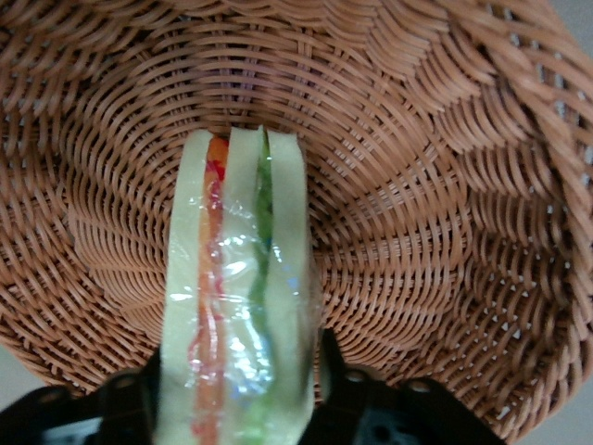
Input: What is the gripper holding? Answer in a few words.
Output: A wrapped sandwich
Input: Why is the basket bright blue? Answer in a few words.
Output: It isn't blue; it's brown
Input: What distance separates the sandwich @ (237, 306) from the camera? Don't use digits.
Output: twelve centimetres
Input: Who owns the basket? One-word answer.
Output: Unknown
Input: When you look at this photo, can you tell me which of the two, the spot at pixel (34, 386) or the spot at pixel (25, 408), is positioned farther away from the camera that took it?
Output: the spot at pixel (34, 386)
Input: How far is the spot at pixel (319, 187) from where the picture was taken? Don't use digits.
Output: sixteen centimetres
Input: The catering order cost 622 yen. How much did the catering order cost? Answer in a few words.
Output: 622 yen
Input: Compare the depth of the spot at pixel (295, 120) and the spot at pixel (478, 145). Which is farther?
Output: the spot at pixel (295, 120)
